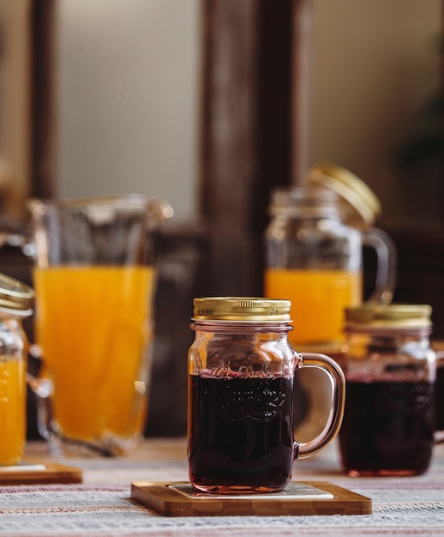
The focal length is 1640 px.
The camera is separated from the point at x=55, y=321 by 1.490 m.
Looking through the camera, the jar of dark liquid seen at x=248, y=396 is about 1.153 m away.
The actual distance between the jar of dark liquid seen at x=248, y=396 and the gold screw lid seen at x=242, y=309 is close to 0.062 m.
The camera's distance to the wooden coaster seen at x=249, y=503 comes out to 1.134 m.
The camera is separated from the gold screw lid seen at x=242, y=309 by 1.152 m.
